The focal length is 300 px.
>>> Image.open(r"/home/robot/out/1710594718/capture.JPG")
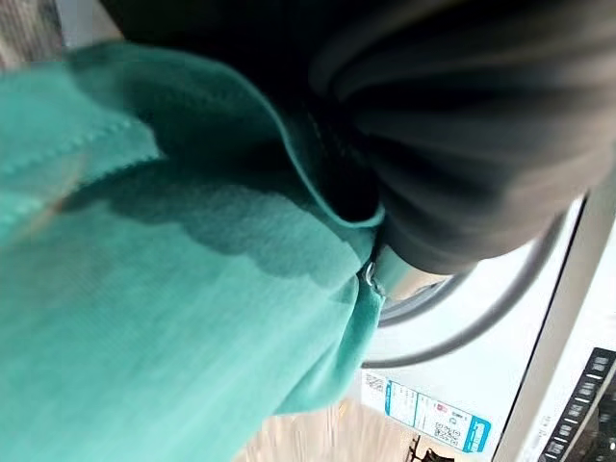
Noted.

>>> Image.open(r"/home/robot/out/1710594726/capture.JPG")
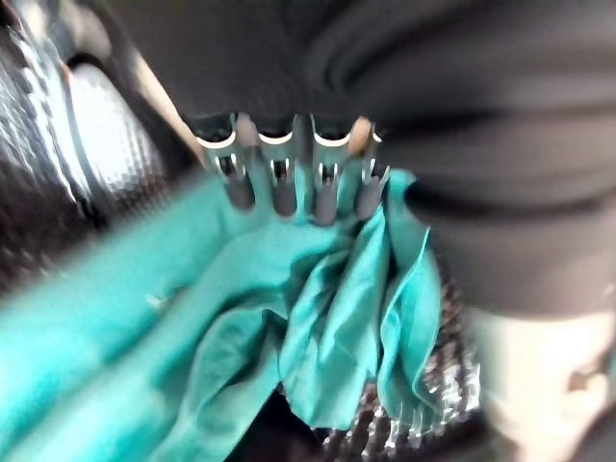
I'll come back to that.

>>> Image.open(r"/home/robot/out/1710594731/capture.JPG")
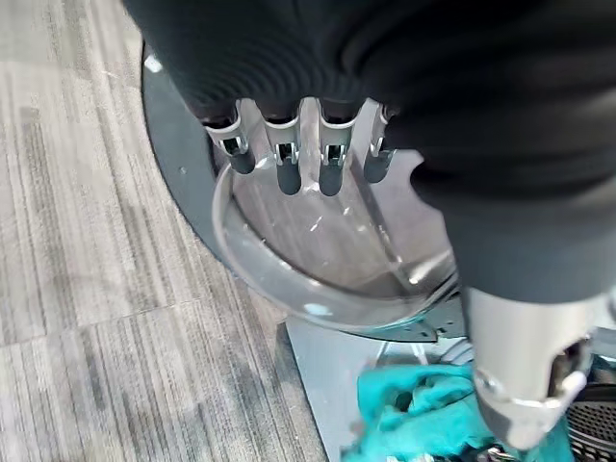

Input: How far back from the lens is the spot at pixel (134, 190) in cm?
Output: 56.0 cm.
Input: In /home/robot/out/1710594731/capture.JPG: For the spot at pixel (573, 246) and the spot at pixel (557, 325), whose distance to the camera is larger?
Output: The spot at pixel (557, 325).
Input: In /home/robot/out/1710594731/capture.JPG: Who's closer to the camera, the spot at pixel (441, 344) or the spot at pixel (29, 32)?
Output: The spot at pixel (441, 344).
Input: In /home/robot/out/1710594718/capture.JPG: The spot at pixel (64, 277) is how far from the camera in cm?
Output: 6.5 cm.
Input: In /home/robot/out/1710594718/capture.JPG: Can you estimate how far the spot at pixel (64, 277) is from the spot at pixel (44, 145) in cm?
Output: 2.9 cm.
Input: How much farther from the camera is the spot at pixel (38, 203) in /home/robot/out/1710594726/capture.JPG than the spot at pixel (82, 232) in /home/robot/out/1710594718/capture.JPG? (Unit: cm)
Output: 2.7 cm.
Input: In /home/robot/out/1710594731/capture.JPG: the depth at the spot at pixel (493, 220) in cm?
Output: 7.1 cm.
